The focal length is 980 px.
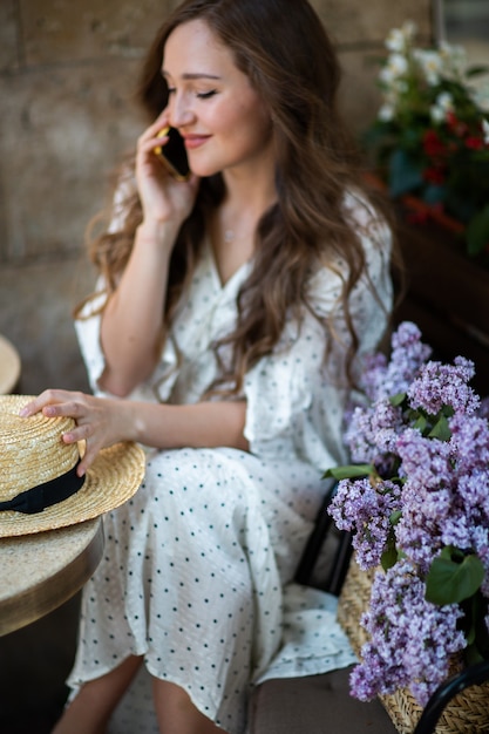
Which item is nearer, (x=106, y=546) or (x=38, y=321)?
(x=106, y=546)

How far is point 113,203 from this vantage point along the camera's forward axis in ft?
8.28

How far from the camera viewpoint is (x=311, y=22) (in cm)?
210

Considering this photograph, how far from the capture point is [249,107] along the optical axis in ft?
6.86

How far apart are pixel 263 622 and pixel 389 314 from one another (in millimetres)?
763

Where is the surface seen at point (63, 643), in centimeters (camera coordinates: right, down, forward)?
(-60, 92, 327)

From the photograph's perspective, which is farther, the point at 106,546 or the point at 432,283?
the point at 432,283

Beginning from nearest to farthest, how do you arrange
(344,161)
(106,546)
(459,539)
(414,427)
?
(459,539), (414,427), (106,546), (344,161)

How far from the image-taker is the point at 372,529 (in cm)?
137

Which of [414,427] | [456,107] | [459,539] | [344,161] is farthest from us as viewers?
[456,107]

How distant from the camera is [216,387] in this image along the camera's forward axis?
7.53 feet

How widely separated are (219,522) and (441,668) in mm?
729

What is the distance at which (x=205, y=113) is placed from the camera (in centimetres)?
208

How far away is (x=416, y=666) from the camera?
4.13 feet

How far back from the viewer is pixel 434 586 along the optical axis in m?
1.26

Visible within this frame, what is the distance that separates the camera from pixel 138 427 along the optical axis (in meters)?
1.93

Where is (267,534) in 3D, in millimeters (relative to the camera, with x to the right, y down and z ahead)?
(48, 339, 1991)

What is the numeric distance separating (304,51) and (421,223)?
2.52ft

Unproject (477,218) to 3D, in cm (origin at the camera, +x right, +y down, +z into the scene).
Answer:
(58, -37, 244)

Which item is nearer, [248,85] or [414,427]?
[414,427]

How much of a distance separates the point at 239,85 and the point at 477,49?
4.26 feet

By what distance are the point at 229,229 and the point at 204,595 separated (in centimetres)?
94

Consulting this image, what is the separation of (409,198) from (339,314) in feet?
2.71
